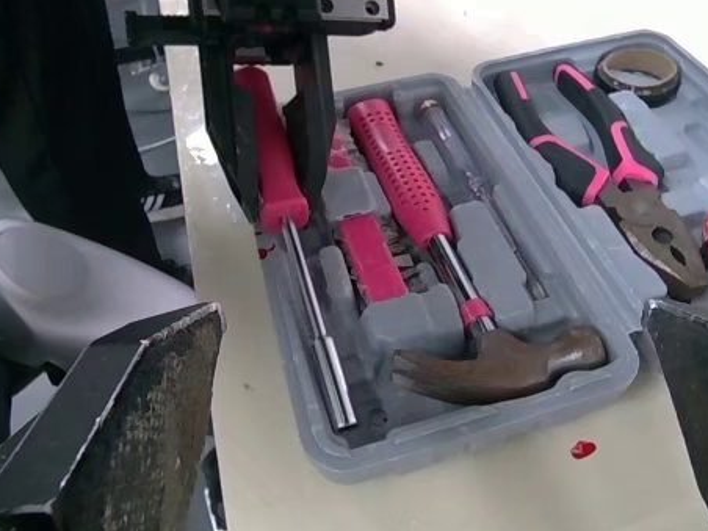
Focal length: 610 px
If you widened the canvas to add room next to the dark tape roll on the side away from the red handle, which edge would you extend, right or left? right
If you walked around to the far side and faced the camera, would the red handle be on your right or left relative to the dark tape roll? right
If you slide a card upward over the picture from the bottom, which of the dark tape roll or the red handle disappears sooner? the red handle
